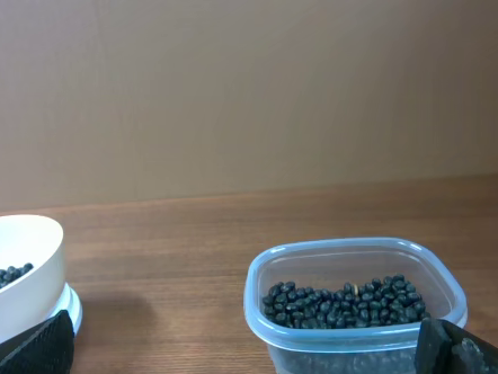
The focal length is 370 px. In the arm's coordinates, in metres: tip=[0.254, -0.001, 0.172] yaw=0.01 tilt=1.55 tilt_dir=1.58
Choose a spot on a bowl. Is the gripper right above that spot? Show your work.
Bowl: at (0, 242)
Where the gripper would land: below the picture
Offset right in the picture: about -0.279 m
Offset up in the picture: about 0.256 m
Picture right, in the arm's axes = (cos(yaw), sin(yaw)) = (cos(0.01), sin(0.01)) = (1.000, 0.010)
Picture up, in the arm's axes = (-sin(yaw), cos(yaw)) = (-0.010, 1.000)
Move = offset right * picture right + offset up * picture up = -0.279 * (1.000, 0.010) + 0.256 * (-0.010, 1.000) = (-0.282, 0.253) m
Goal = tip + move = (0.254, -0.001) + (-0.282, 0.253) = (-0.028, 0.252) m
Distance to move = sqrt((-0.282)^2 + 0.253^2) = 0.379 m
Lined up (within 0.02 m)? 0.379 >= 0.02, so no
